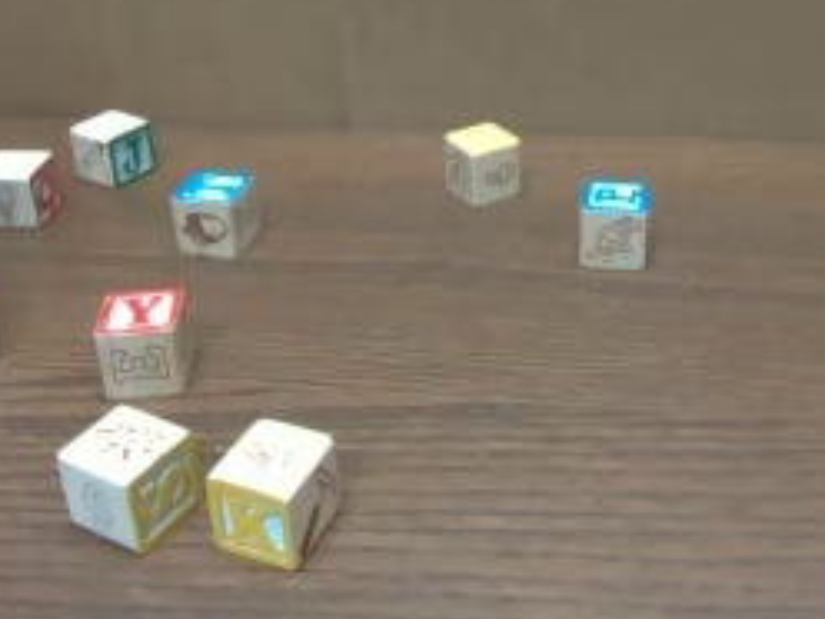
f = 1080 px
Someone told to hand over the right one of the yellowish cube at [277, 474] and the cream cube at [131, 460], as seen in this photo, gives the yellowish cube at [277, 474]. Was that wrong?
No.
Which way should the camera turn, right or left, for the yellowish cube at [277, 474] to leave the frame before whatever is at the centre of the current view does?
Right.
